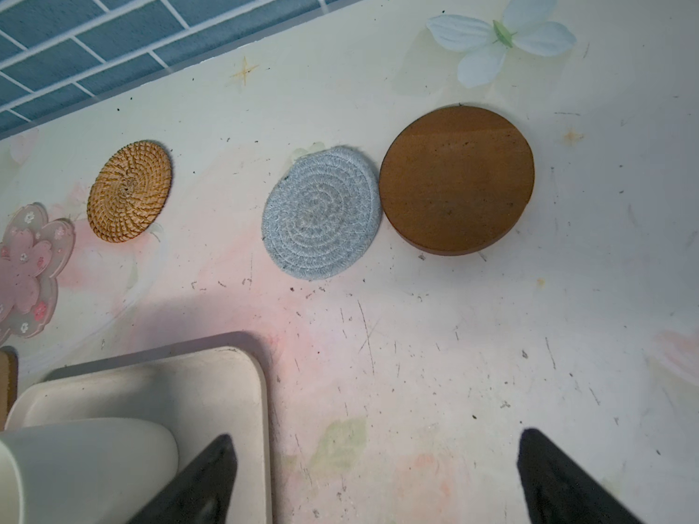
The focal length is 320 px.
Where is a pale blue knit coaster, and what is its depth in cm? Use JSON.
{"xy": [324, 205], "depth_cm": 26.5}
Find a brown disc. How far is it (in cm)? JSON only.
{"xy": [457, 166], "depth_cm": 23.7}
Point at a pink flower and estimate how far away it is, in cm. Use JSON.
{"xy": [16, 271], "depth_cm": 36.0}
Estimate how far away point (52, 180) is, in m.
0.382
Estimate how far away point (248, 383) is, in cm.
24.8
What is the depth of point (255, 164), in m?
0.302
